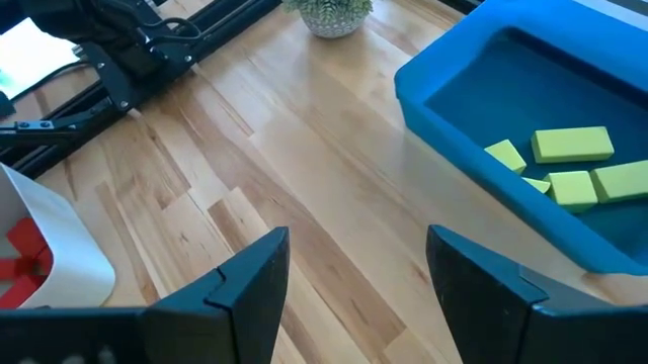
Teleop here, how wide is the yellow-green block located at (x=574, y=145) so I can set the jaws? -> Maybe 3.1 cm.
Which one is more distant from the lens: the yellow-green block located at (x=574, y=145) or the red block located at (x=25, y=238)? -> Probably the red block.
